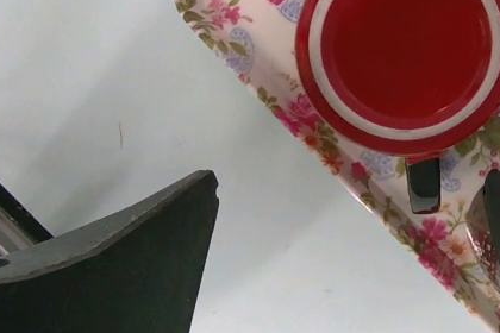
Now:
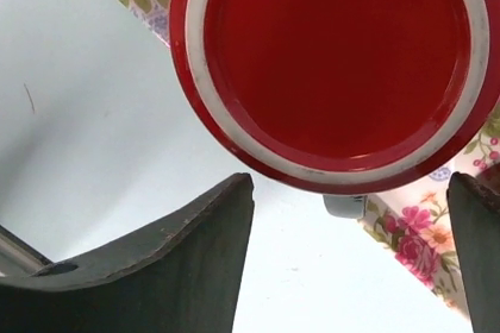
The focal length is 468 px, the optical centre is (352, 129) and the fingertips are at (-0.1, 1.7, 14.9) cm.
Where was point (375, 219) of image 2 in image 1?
[398, 225]
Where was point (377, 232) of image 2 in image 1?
[401, 236]
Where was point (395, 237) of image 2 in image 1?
[417, 242]
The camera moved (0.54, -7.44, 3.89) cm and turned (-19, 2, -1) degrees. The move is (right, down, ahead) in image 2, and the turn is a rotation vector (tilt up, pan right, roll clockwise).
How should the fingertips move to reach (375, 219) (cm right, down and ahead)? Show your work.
In image 1: (398, 225)
Lens distortion: small
Without the rotation = (398, 225) rotated by (19, -2, 1) degrees = (381, 69)
Shift in y = 69 - 219 = -150 px
Pixels from centre = 69 - 129 = -60 px
Depth = (focal length * move down - pixels from centre * move ahead) / shift = (468 * (-7.44) - (-60) * 3.89) / (-150) = (-3481.92 - (-233.4)) / (-150) = -3248.52 / (-150) = 21.7 cm
Right of the camera = (x - centre x) * depth / focal length = (375 - 352) * 21.7 / 468 = 1.1 cm
Down from the camera = (y - centre y) * depth / focal length = (219 - 129) * 21.7 / 468 = 4.2 cm
From the fingertips = (right, down, depth) - fingertips = (1.1, 4.2, 21.7) - (-0.1, 1.7, 14.9) = (1.2, 2.5, 6.8) cm
Between the fingers? no
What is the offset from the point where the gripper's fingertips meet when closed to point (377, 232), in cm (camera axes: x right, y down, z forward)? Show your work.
In image 1: (401, 236)
Lens distortion: small
Without the rotation = (401, 236) rotated by (19, -2, 1) degrees = (383, 79)
Shift in y = 79 - 232 = -153 px
Pixels from centre = 79 - 129 = -50 px
Depth = (focal length * move down - pixels from centre * move ahead) / shift = (468 * (-7.44) - (-50) * 3.89) / (-153) = (-3481.92 - (-194.5)) / (-153) = -3287.42 / (-153) = 21.5 cm
Right of the camera = (x - centre x) * depth / focal length = (377 - 352) * 21.5 / 468 = 1.1 cm
Down from the camera = (y - centre y) * depth / focal length = (232 - 129) * 21.5 / 468 = 4.7 cm
From the fingertips = (right, down, depth) - fingertips = (1.1, 4.7, 21.5) - (-0.1, 1.7, 14.9) = (1.2, 3.0, 6.6) cm
Between the fingers? no
